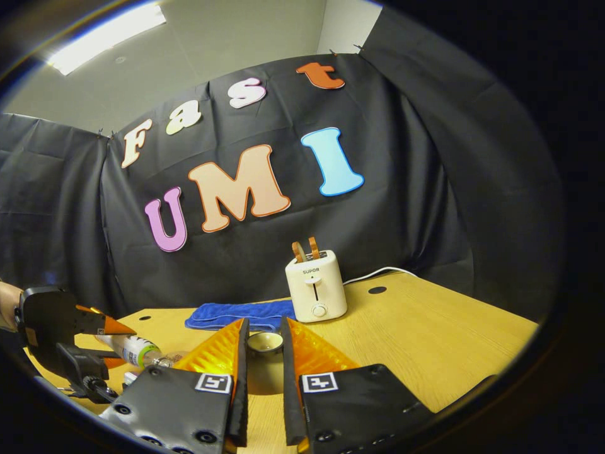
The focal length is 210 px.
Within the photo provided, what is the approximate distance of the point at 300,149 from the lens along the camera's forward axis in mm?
795

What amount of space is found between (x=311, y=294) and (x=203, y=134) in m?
0.97

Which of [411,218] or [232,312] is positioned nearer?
[232,312]

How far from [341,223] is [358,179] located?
19.1 centimetres

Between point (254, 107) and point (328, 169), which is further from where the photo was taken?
point (254, 107)

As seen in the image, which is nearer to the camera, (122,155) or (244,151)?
(244,151)

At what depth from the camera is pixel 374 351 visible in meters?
0.26

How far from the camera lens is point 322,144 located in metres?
0.77

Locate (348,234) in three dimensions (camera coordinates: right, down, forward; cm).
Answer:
(16.1, 2.7, 68.7)

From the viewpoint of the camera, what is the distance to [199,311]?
532 millimetres

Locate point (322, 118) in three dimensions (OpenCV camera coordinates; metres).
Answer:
(0.111, -0.553, 0.795)

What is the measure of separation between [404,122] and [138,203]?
1.34 m

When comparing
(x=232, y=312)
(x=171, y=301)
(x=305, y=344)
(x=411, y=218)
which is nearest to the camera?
(x=305, y=344)

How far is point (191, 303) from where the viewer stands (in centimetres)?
74.2

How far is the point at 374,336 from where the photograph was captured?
313 mm

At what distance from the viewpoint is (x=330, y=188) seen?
2.416ft

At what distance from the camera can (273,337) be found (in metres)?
0.12

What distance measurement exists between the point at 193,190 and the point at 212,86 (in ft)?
3.00

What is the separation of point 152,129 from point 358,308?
60.73 inches

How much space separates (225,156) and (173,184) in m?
0.30

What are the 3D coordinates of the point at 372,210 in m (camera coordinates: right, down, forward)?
(0.241, -0.062, 0.661)

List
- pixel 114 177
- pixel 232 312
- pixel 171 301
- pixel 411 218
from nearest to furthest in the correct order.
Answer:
pixel 232 312, pixel 411 218, pixel 171 301, pixel 114 177

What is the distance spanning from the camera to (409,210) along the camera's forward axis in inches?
24.67
